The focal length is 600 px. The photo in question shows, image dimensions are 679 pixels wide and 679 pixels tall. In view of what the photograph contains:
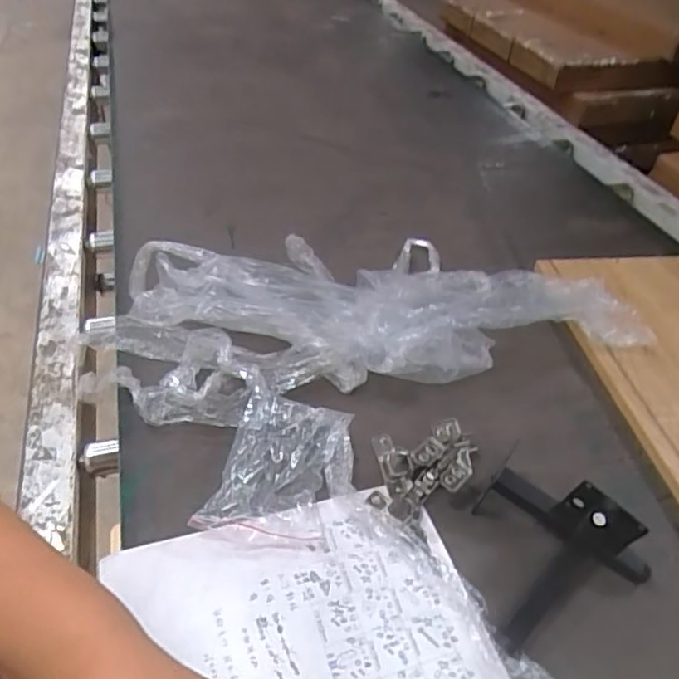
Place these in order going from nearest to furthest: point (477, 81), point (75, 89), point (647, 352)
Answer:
point (647, 352) → point (75, 89) → point (477, 81)

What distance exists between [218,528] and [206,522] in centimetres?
1.3

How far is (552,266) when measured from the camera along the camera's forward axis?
0.883m

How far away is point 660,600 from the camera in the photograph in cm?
51.3

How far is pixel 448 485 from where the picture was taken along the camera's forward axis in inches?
21.92

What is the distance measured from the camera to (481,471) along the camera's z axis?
61.0 cm

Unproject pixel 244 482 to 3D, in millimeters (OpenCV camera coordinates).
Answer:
(-87, 132, 555)

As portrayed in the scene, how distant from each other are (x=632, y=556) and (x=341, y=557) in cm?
25.3

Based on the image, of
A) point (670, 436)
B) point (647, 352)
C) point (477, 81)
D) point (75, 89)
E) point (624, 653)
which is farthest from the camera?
point (477, 81)

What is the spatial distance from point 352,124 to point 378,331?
0.713 metres

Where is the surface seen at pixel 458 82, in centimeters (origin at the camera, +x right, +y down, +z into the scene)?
(33.5, -72.2, 169.4)

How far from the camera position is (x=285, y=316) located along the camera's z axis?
0.662 meters

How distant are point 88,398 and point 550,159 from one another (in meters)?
1.093

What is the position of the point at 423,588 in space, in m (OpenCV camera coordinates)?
(0.071, 0.209, 0.506)

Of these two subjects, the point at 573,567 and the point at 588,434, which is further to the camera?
the point at 588,434

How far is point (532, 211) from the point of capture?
105.4 cm

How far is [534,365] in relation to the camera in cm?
73.9

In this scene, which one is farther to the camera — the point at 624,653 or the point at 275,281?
the point at 275,281

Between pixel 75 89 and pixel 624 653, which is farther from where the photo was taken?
pixel 75 89

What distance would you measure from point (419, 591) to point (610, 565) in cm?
17.0

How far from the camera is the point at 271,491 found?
564 millimetres

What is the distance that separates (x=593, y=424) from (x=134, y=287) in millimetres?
575

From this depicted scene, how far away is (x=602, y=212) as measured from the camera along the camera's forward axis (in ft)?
3.532
